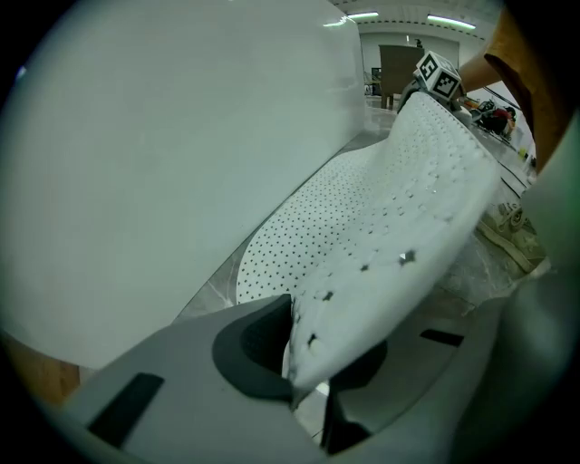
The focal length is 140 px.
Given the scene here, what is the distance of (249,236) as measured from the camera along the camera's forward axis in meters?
0.327

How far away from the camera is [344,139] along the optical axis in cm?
48.8

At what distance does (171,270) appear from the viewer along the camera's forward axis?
210 mm

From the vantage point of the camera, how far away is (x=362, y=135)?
54.7cm

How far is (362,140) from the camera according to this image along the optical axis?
51.1 centimetres

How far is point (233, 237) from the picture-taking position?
0.293 metres
